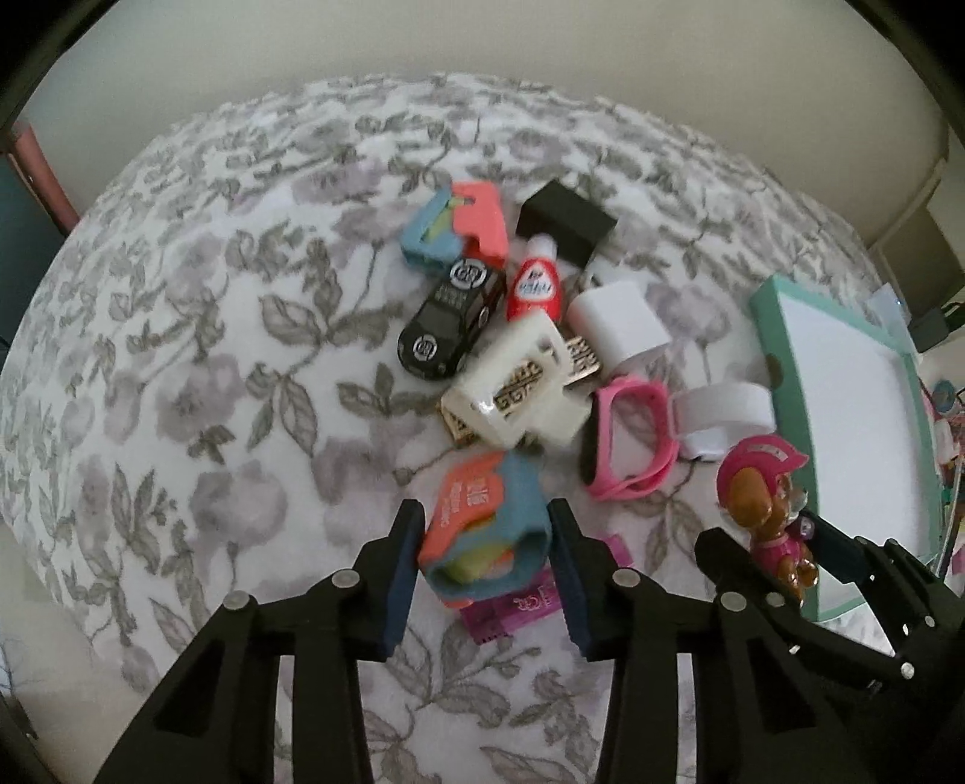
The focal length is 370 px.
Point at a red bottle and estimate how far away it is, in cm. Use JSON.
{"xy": [537, 287], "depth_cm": 17.7}
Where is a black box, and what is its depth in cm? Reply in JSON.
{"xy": [554, 210], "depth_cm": 18.7}
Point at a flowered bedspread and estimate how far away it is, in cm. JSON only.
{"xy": [212, 417], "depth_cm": 16.5}
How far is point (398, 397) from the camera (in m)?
0.174
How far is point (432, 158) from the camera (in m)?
0.234
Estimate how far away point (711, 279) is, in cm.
21.3
